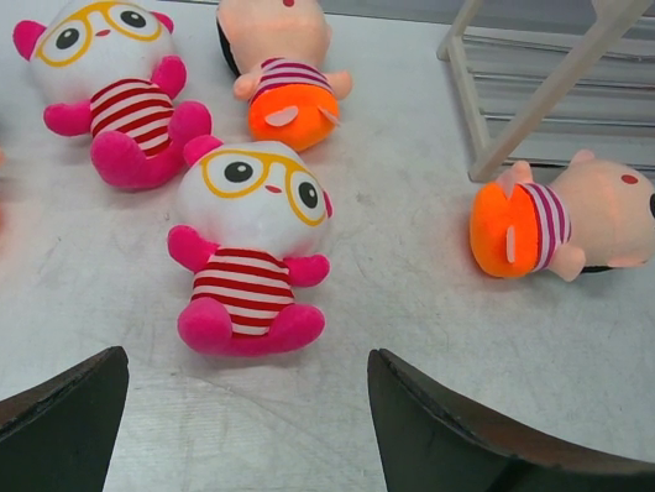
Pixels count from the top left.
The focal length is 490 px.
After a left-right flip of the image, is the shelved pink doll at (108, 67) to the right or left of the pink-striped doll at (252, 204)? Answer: Right
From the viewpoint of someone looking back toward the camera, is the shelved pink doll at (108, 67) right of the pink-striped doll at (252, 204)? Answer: Yes
